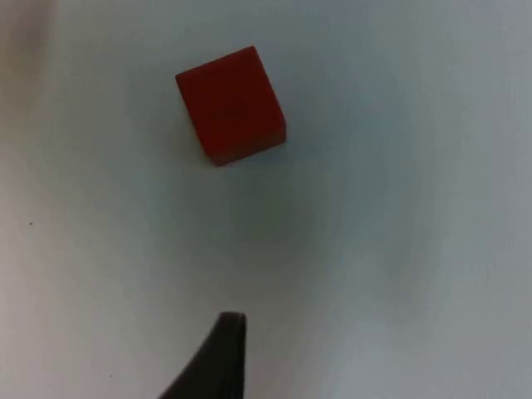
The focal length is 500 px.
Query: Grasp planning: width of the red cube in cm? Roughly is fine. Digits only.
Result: 5
